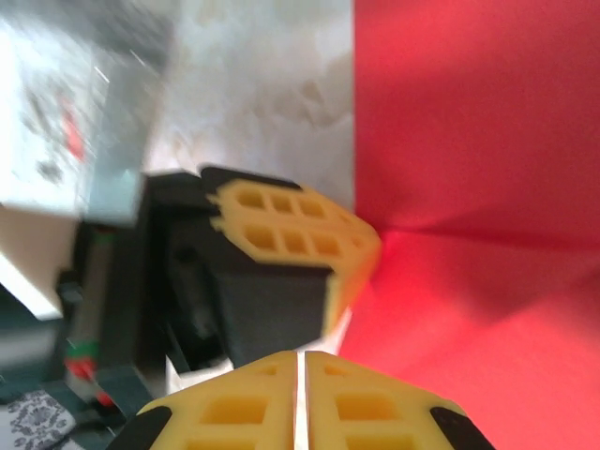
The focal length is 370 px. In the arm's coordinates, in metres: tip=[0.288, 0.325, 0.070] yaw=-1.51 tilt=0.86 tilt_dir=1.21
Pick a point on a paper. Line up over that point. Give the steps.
Paper: pixel (478, 141)
Where the gripper would land: (418, 310)
Gap right in the picture ≈ 0.018 m
Gap up in the picture ≈ 0.060 m
Picture right, in the arm's axes = (cos(yaw), sin(yaw)) = (cos(-1.51), sin(-1.51)) = (0.061, -0.998)
Picture up, in the arm's axes = (-sin(yaw), cos(yaw)) = (0.998, 0.061)
Move = gap right × picture right + gap up × picture up = 0.018 × (0.061, -0.998) + 0.060 × (0.998, 0.061) = (0.061, -0.014) m
New position = tip + move = (0.288, 0.325) + (0.061, -0.014) = (0.349, 0.311) m
Distance to move = √(0.061² + (-0.014)²) = 0.063 m
Already lined up (within 0.02 m)? 0.063 ≥ 0.02, so no
